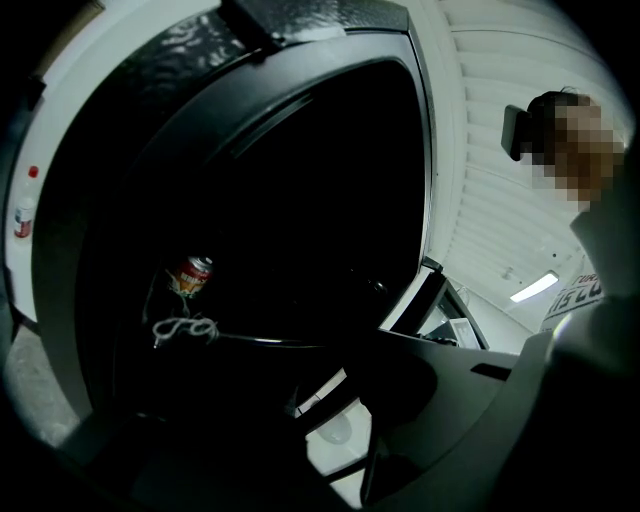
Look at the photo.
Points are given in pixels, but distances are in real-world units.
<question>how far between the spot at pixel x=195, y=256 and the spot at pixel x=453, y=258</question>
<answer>~149.6 inches</answer>
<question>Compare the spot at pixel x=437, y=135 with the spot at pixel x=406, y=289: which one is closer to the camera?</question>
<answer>The nearer one is the spot at pixel x=406, y=289.</answer>
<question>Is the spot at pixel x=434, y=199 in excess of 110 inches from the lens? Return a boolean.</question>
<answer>False</answer>
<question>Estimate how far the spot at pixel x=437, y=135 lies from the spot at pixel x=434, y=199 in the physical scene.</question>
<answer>33.1 inches</answer>
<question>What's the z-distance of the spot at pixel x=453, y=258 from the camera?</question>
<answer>Depth: 101.2 inches.</answer>
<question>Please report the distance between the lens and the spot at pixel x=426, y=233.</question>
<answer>Roughly 6.7 inches.</answer>
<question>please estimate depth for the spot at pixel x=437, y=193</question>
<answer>Close to 59.9 inches.</answer>
